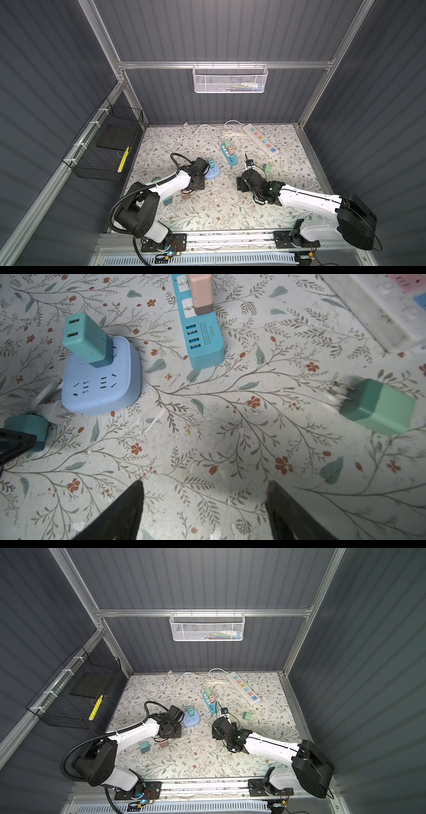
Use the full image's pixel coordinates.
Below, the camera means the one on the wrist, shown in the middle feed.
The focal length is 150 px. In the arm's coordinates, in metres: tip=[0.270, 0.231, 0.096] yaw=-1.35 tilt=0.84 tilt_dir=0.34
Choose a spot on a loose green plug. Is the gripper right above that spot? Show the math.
Loose green plug: at (380, 408)
Going straight down, the gripper lands at: (213, 477)
Error right in the picture ≈ 0.172 m
Error up in the picture ≈ 0.061 m
Picture right, in the arm's axes = (cos(yaw), sin(yaw)) = (cos(-1.35), sin(-1.35)) = (0.219, -0.976)
Picture up, in the arm's axes = (-sin(yaw), cos(yaw)) = (0.976, 0.219)
Move = error right · picture right + error up · picture up = 0.172 · (0.219, -0.976) + 0.061 · (0.976, 0.219) = (0.097, -0.155) m
New position = tip + move = (0.270, 0.231) + (0.097, -0.155) = (0.367, 0.076) m
Distance to move = √(0.097² + (-0.155)²) = 0.183 m
Lined up (within 0.02 m)? 0.183 ≥ 0.02, so no
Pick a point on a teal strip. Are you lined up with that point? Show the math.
Teal strip: at (206, 342)
Going straight down, the gripper lands at: (213, 477)
Error right in the picture ≈ -0.002 m
Error up in the picture ≈ 0.151 m
Picture right, in the arm's axes = (cos(yaw), sin(yaw)) = (cos(-1.35), sin(-1.35)) = (0.219, -0.976)
Picture up, in the arm's axes = (-sin(yaw), cos(yaw)) = (0.976, 0.219)
Move = error right · picture right + error up · picture up = -0.002 · (0.219, -0.976) + 0.151 · (0.976, 0.219) = (0.147, 0.035) m
New position = tip + move = (0.270, 0.231) + (0.147, 0.035) = (0.417, 0.266) m
Distance to move = √(0.147² + 0.035²) = 0.151 m
Lined up (within 0.02 m)? 0.151 ≥ 0.02, so no
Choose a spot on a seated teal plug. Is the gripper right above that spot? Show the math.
Seated teal plug: at (88, 338)
Going straight down, the gripper lands at: (213, 477)
Error right in the picture ≈ -0.129 m
Error up in the picture ≈ 0.137 m
Picture right, in the arm's axes = (cos(yaw), sin(yaw)) = (cos(-1.35), sin(-1.35)) = (0.219, -0.976)
Picture up, in the arm's axes = (-sin(yaw), cos(yaw)) = (0.976, 0.219)
Move = error right · picture right + error up · picture up = -0.129 · (0.219, -0.976) + 0.137 · (0.976, 0.219) = (0.105, 0.156) m
New position = tip + move = (0.270, 0.231) + (0.105, 0.156) = (0.375, 0.387) m
Distance to move = √(0.105² + 0.156²) = 0.188 m
Lined up (within 0.02 m)? 0.188 ≥ 0.02, so no
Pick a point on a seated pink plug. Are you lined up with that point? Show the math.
Seated pink plug: at (201, 292)
Going straight down, the gripper lands at: (213, 477)
Error right in the picture ≈ -0.003 m
Error up in the picture ≈ 0.193 m
Picture right, in the arm's axes = (cos(yaw), sin(yaw)) = (cos(-1.35), sin(-1.35)) = (0.219, -0.976)
Picture up, in the arm's axes = (-sin(yaw), cos(yaw)) = (0.976, 0.219)
Move = error right · picture right + error up · picture up = -0.003 · (0.219, -0.976) + 0.193 · (0.976, 0.219) = (0.188, 0.045) m
New position = tip + move = (0.270, 0.231) + (0.188, 0.045) = (0.458, 0.276) m
Distance to move = √(0.188² + 0.045²) = 0.193 m
Lined up (within 0.02 m)? 0.193 ≥ 0.02, so no
